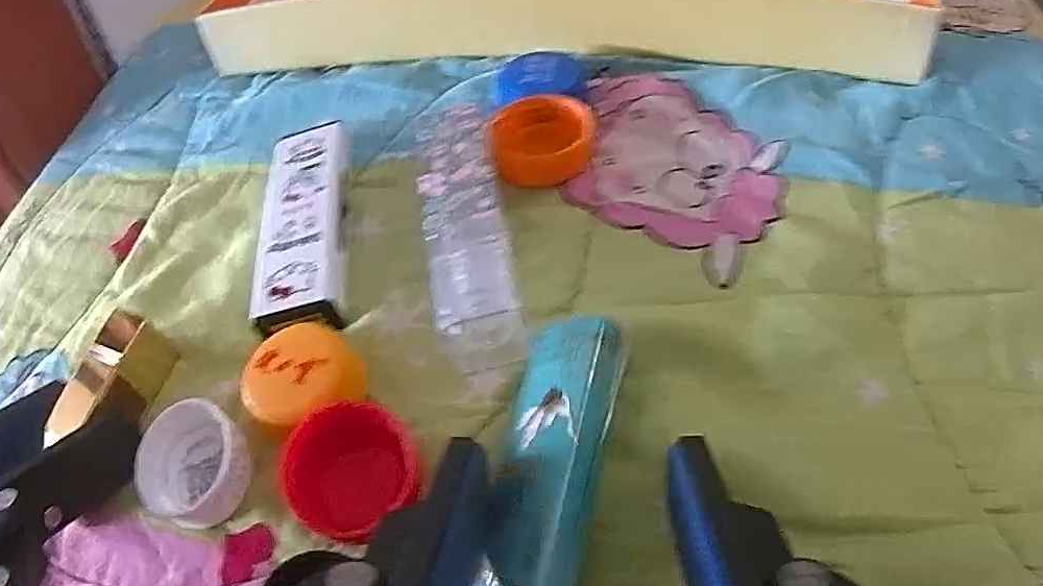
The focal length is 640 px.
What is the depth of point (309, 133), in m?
0.198
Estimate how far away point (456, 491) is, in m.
0.100
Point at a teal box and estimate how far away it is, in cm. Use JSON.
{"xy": [556, 479], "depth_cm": 11.9}
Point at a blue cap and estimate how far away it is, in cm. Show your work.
Location: (537, 77)
Edges: (493, 84), (587, 70)
Apparent size = sqrt((587 - 493)**2 + (84 - 70)**2) = 95 px
Physical size ~ 3.1 cm
Depth = focal length * physical size / apparent size = 640 * 3.1 / 95 = 20.9 cm
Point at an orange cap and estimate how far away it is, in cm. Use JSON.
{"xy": [540, 140], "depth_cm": 19.3}
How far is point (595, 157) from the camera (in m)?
0.192
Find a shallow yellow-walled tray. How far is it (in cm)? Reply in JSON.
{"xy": [566, 25], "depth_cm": 21.8}
